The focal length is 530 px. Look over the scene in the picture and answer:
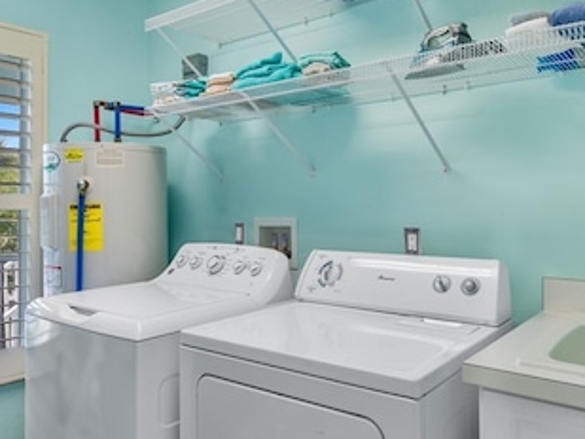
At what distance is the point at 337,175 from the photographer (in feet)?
7.52

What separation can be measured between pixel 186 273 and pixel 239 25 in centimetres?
118

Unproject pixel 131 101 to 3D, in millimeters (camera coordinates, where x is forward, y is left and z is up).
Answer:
(3178, 931, 705)

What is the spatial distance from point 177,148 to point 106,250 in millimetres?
809

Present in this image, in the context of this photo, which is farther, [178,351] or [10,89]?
[10,89]

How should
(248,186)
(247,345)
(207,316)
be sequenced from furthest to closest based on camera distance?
(248,186)
(207,316)
(247,345)

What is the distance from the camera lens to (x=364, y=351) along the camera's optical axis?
138cm

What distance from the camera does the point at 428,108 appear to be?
198 cm

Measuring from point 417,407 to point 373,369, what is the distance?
5.1 inches

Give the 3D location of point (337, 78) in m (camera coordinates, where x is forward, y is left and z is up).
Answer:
(1.80, -0.16, 0.49)

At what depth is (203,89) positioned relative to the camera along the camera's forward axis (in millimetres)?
2261

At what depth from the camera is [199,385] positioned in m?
1.57

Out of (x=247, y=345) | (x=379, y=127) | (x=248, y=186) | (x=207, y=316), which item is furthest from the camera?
(x=248, y=186)

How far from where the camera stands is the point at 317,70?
73.1 inches

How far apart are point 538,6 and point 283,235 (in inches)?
56.4

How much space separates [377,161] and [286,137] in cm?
53

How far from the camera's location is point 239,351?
58.0 inches

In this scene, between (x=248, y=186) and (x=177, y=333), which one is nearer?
(x=177, y=333)

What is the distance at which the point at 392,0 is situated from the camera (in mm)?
2087

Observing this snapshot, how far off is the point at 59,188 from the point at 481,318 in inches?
75.5

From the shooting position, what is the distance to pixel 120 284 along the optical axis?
2.51 m

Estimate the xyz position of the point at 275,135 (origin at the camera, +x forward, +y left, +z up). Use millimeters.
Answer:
(2535, 71, 410)

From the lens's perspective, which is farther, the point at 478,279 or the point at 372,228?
the point at 372,228
